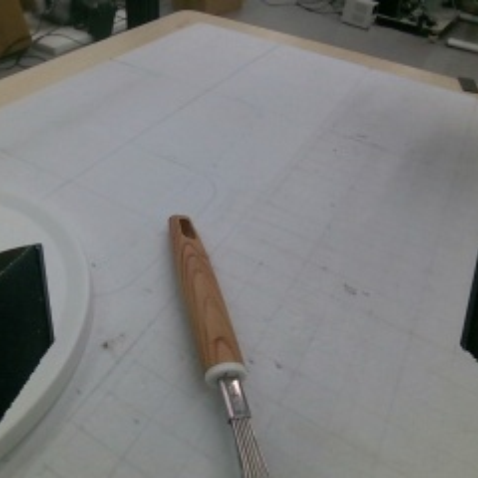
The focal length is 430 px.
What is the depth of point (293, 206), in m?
0.322
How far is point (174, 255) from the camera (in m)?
0.260
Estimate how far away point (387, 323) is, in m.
0.249
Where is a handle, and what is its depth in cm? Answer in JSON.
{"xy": [218, 345], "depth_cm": 20.3}
